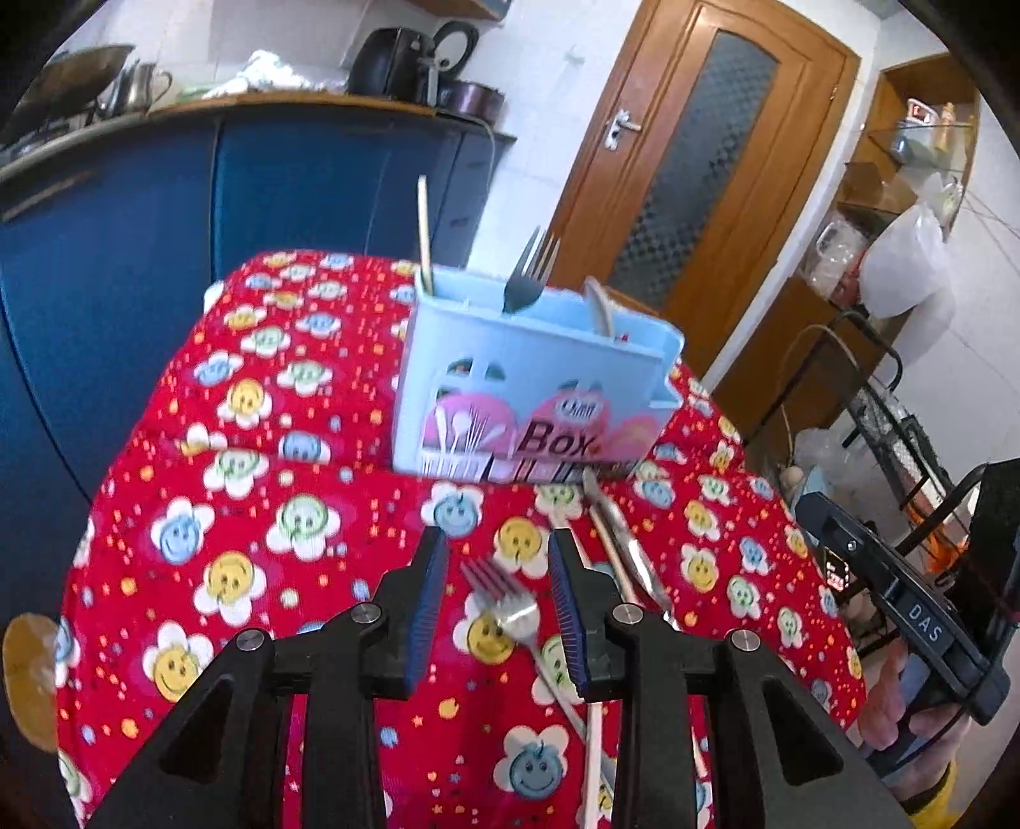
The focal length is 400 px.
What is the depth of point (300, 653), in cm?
6.5
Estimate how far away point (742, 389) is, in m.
1.236
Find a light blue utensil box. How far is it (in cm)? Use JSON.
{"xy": [536, 389], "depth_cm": 21.1}
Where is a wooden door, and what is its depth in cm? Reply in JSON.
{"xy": [708, 173], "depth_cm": 105.5}
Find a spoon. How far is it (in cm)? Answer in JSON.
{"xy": [600, 307], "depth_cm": 23.3}
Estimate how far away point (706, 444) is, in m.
0.378
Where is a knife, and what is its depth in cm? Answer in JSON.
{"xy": [628, 549], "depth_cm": 23.4}
